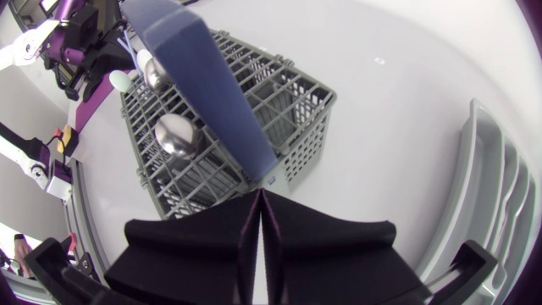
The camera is 222 millimeters above the table.
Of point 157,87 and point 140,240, point 157,87 is lower.
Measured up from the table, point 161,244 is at 182 millimeters.
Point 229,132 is 167 millimeters above the table.
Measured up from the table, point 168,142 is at 150 millimeters.
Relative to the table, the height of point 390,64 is 0 millimeters.
